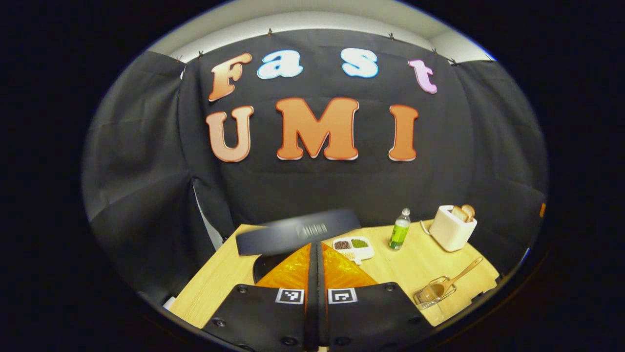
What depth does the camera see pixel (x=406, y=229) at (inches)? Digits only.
19.7

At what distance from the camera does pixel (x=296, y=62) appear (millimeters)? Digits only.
579

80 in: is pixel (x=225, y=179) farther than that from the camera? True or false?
False.

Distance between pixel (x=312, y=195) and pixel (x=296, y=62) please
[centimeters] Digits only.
80.0

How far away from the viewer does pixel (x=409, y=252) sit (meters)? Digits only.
0.498

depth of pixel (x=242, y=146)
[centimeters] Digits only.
73.7

